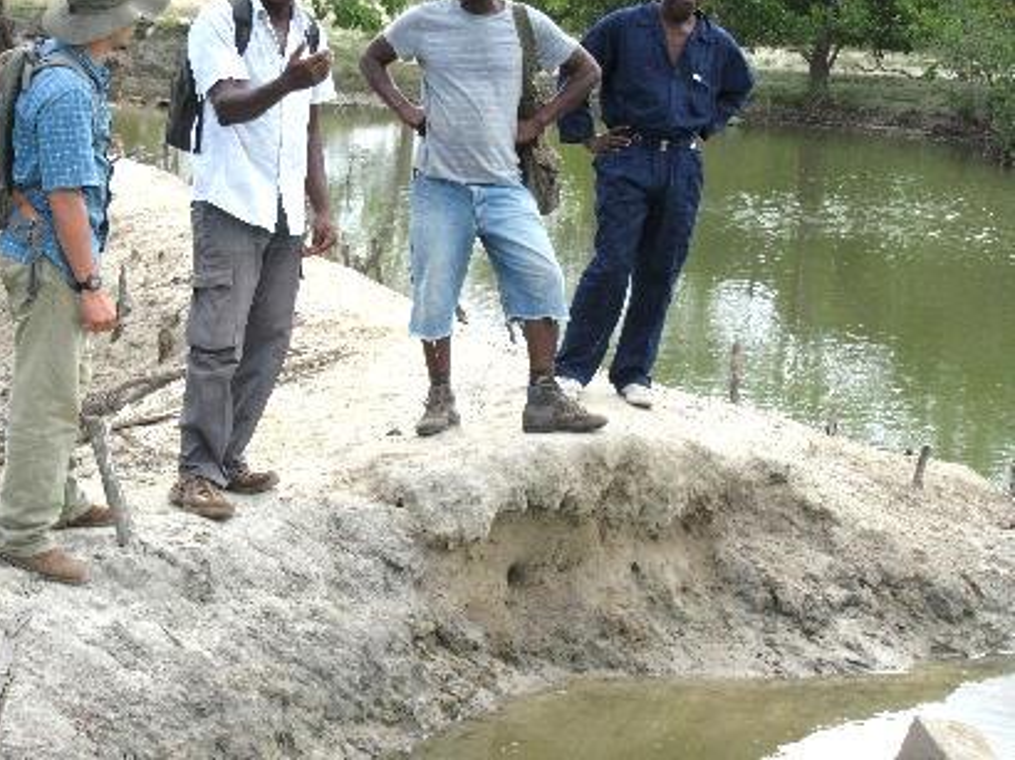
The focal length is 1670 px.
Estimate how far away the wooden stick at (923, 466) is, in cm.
732.4
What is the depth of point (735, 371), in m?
8.859
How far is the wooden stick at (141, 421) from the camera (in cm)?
675.4
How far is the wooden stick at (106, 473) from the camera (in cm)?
496.1
